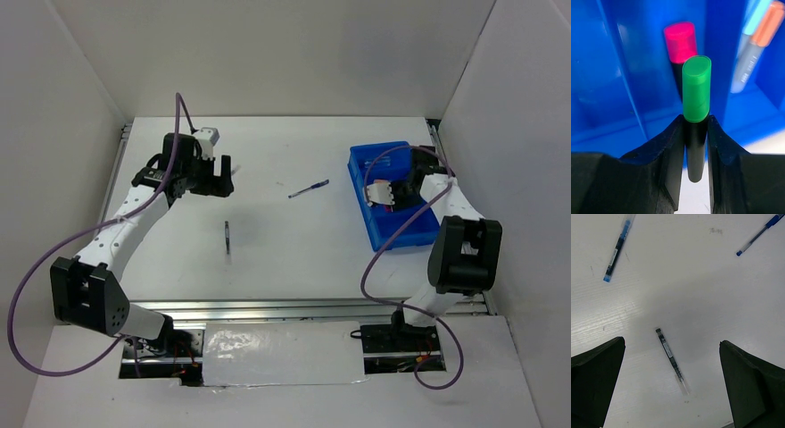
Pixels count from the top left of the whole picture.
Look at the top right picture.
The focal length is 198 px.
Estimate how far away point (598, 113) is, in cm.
20.9
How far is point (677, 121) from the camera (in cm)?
12.4
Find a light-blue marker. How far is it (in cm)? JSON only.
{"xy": [758, 5], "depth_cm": 17.3}
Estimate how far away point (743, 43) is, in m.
0.202
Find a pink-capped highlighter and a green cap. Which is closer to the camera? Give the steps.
Pink-capped highlighter: at (679, 42), depth ≈ 17.1 cm
Green cap: at (697, 87), depth ≈ 10.5 cm
Depths: 10.5 < 17.1
Closer: green cap
